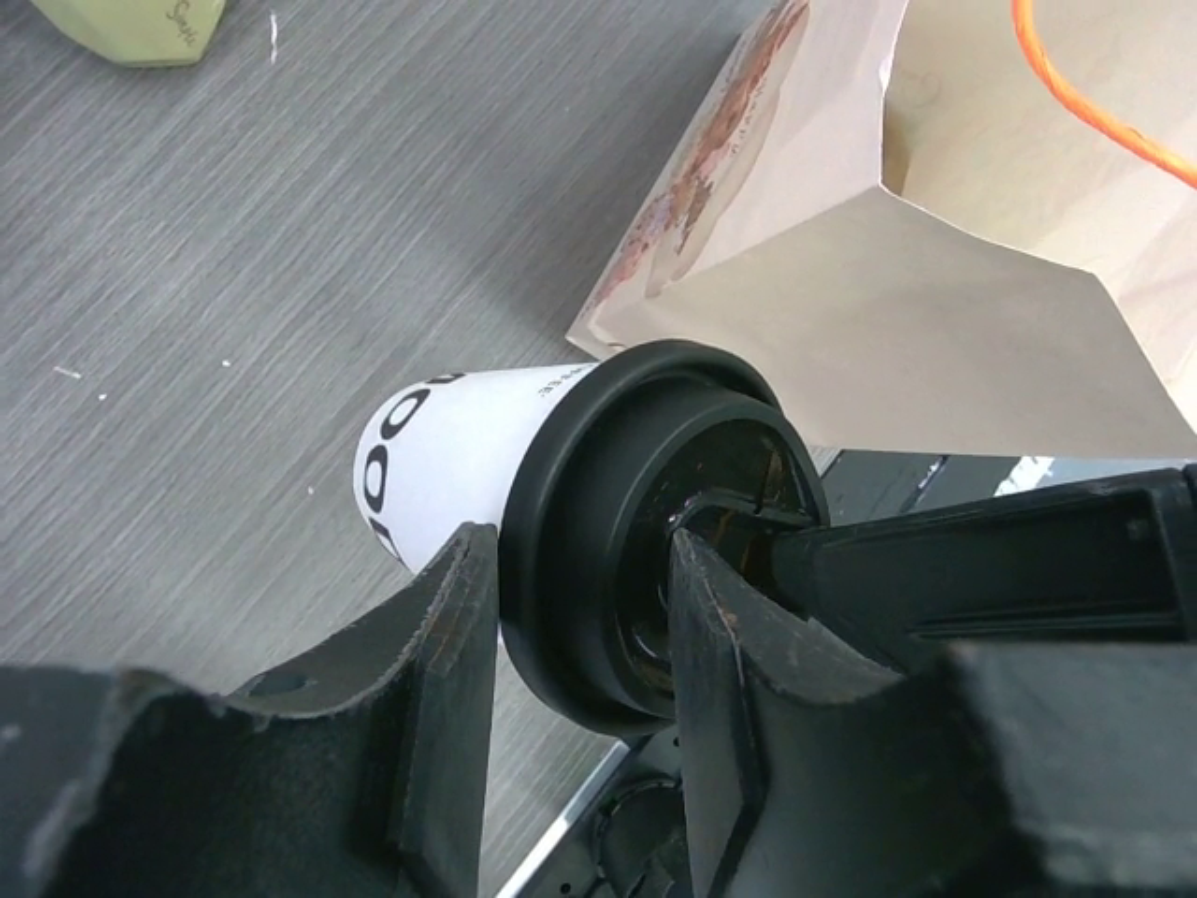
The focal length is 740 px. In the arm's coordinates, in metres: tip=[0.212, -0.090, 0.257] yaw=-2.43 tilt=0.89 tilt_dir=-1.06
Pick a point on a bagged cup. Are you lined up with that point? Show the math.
Bagged cup: pixel (442, 448)
Where the gripper would land if lowered vertically: (583, 542)
Gap right in the image: about -0.026 m
Gap up in the image: about 0.019 m
Image right, in the arm's axes = (cos(yaw), sin(yaw)) = (cos(-2.43), sin(-2.43)) = (-0.757, -0.653)
Image up, in the arm's axes = (-sin(yaw), cos(yaw)) = (0.653, -0.757)
Move = gap right * image right + gap up * image up = -0.026 * (-0.757, -0.653) + 0.019 * (0.653, -0.757) = (0.032, 0.003) m
New position = tip + move = (0.212, -0.090) + (0.032, 0.003) = (0.244, -0.087) m
Length of the move = sqrt(0.032^2 + 0.003^2) = 0.032 m
Lined up (within 0.02 m)? 0.032 >= 0.02, so no
